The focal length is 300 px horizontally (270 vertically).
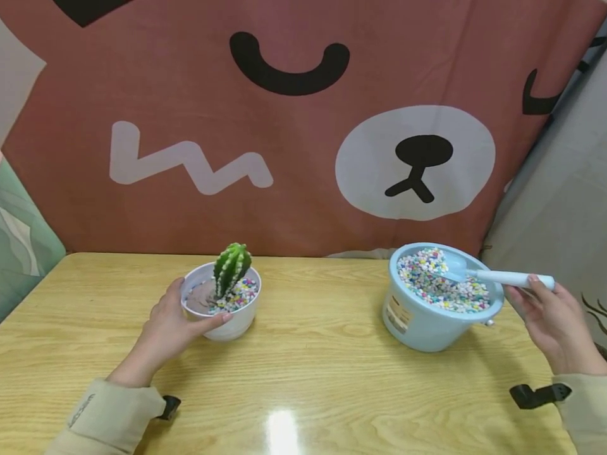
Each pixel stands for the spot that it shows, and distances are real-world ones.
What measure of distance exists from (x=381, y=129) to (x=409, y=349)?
462mm

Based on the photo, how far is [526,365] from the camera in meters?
0.53

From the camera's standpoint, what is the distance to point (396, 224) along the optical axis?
692 millimetres

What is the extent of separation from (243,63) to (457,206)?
0.53 metres

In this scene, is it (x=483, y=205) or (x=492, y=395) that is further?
(x=483, y=205)

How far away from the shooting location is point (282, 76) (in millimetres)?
473

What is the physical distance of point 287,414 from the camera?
44.1 cm

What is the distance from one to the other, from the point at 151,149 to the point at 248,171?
0.560 feet

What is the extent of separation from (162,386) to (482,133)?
2.382ft

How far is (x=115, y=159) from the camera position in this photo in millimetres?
560

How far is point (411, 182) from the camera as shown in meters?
0.61

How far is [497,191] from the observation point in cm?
67.3

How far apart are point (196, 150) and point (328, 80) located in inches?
10.54

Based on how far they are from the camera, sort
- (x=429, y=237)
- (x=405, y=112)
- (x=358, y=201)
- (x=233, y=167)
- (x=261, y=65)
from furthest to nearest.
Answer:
(x=429, y=237) → (x=358, y=201) → (x=233, y=167) → (x=405, y=112) → (x=261, y=65)

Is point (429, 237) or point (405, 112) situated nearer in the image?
point (405, 112)

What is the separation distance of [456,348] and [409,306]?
0.575 ft

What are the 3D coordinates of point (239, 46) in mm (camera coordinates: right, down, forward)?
(-91, -291, 441)

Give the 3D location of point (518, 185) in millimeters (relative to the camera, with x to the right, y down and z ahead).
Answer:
(507, -111, 668)

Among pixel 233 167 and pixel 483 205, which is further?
pixel 483 205

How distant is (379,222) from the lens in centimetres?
68.8

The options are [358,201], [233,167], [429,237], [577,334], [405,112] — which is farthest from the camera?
[429,237]

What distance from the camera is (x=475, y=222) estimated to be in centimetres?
68.7

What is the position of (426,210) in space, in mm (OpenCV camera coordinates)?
(280, -43, 658)
